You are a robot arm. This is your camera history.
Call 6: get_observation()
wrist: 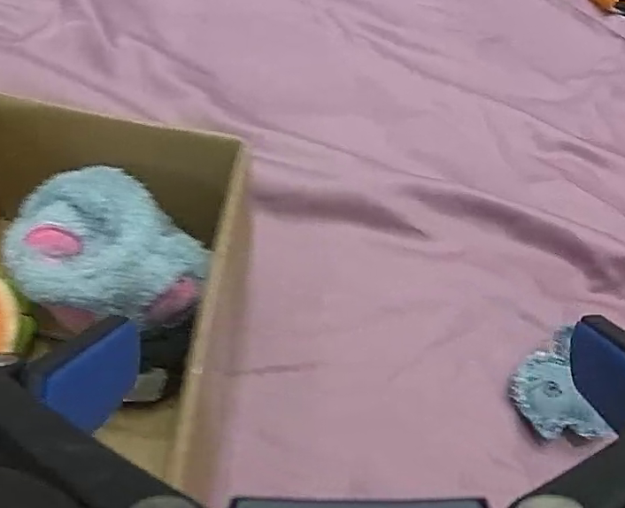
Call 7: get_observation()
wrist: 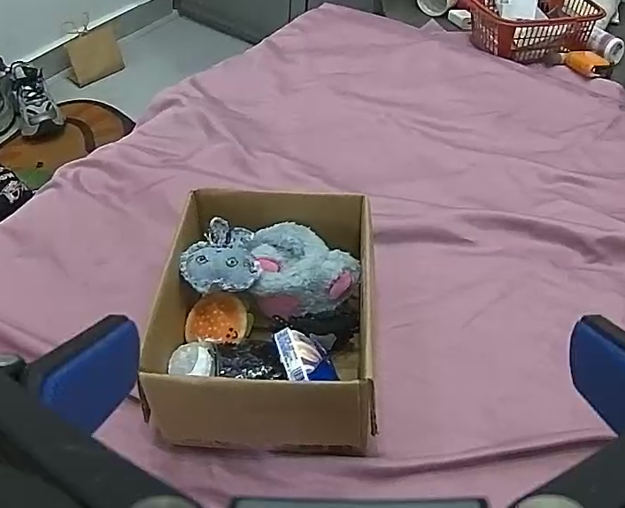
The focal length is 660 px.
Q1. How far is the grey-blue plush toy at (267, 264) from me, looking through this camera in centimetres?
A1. around 53.0 cm

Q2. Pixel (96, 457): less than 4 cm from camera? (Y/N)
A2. N

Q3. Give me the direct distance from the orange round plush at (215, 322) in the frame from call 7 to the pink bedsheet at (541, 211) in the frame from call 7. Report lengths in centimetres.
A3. around 34.3 cm

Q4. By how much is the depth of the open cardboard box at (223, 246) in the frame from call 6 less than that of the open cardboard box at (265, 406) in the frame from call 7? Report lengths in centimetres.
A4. 16.1 cm

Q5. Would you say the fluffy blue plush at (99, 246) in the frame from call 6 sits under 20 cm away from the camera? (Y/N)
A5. N

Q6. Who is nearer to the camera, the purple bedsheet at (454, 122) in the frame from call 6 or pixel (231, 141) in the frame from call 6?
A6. pixel (231, 141) in the frame from call 6

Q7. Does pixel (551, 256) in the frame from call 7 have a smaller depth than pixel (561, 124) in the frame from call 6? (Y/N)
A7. N

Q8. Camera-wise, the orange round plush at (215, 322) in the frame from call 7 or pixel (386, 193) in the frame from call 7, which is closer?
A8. the orange round plush at (215, 322) in the frame from call 7

